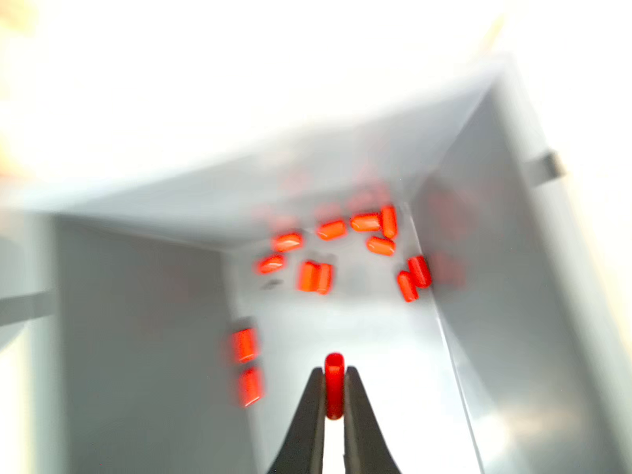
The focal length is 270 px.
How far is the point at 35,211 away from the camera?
0.317 ft

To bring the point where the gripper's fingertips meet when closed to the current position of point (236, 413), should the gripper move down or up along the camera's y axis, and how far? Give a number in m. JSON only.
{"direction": "down", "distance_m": 0.051}

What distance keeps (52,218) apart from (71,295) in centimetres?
2.6

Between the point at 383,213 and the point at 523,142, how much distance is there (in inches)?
4.04

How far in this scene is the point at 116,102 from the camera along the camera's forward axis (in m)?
0.246

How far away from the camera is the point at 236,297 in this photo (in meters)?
0.196

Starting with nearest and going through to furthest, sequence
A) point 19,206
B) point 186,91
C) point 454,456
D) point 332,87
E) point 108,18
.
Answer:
point 19,206 < point 454,456 < point 332,87 < point 186,91 < point 108,18

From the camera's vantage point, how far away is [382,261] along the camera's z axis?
180 mm

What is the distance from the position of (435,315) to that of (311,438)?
0.426 feet

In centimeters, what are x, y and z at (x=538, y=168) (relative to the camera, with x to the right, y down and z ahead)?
(6.8, -2.0, 7.7)

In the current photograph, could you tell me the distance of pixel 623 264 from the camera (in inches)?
6.34

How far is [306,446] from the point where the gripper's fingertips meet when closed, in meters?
0.033

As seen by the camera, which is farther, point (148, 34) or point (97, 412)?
point (148, 34)

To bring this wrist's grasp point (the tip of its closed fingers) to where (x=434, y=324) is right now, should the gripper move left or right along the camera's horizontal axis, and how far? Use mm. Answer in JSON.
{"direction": "right", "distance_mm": 70}

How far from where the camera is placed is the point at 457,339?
0.490 ft

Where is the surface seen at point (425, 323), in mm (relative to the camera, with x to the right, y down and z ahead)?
(72, 52, 169)

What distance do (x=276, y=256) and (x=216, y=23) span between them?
0.680 ft

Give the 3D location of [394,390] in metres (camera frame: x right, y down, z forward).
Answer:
(0.051, 0.091, 0.167)

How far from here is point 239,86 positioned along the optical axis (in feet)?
0.755

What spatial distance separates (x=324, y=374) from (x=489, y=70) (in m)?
0.109

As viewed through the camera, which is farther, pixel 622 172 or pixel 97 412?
pixel 622 172

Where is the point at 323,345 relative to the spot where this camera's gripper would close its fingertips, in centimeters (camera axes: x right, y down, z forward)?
(-0.2, 1.8, 8.5)

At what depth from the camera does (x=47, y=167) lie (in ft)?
0.804

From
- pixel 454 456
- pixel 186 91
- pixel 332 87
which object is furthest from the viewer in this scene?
pixel 186 91

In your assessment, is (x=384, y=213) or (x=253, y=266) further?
(x=253, y=266)

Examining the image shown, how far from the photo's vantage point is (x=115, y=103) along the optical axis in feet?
0.806

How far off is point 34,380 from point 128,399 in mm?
31
